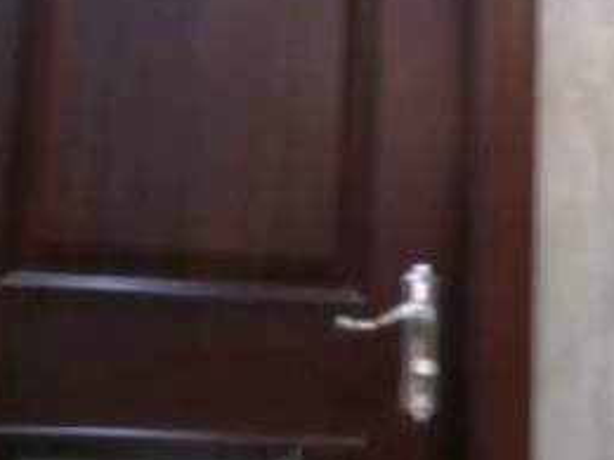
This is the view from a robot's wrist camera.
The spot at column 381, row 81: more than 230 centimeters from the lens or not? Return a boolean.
false
